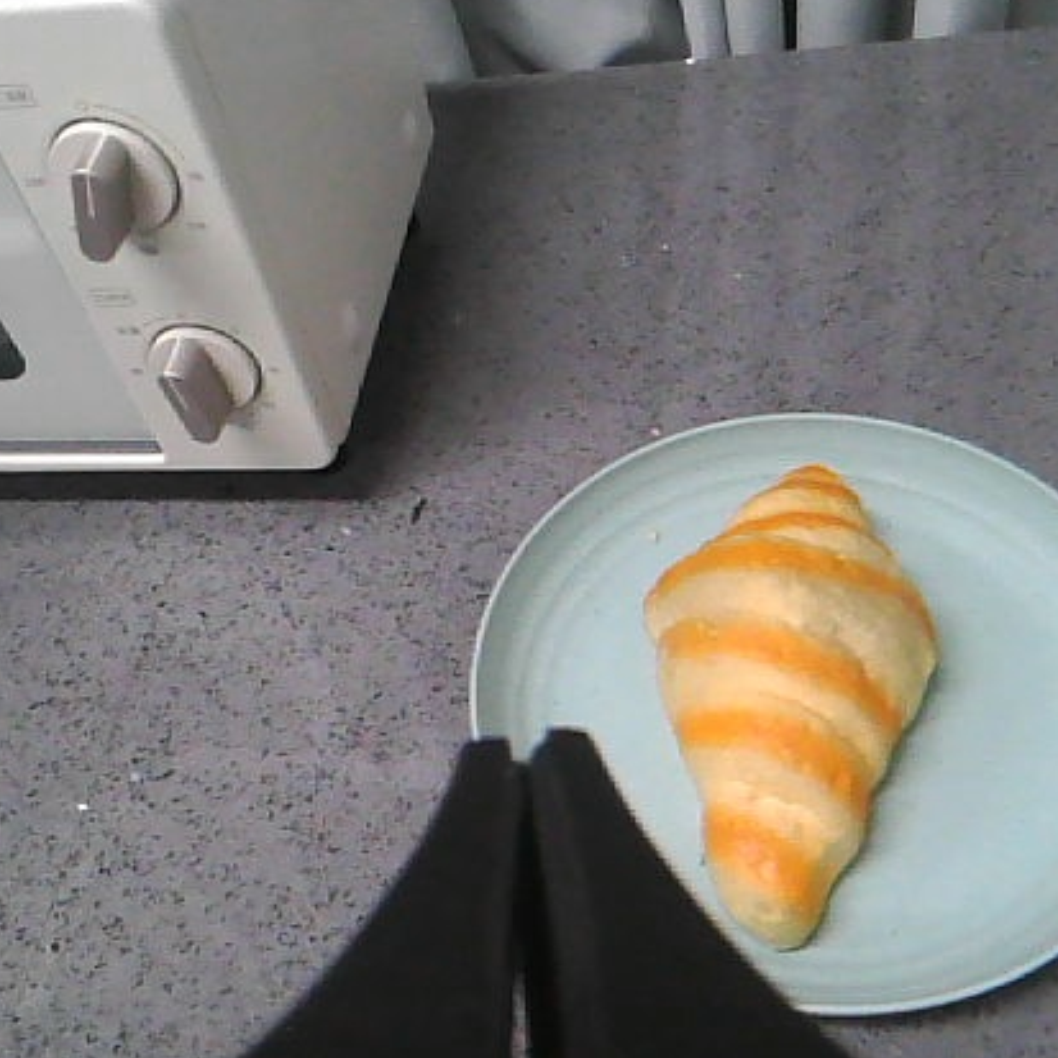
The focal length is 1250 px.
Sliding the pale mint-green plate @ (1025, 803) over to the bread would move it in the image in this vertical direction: up.
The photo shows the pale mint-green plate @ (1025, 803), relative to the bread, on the right.
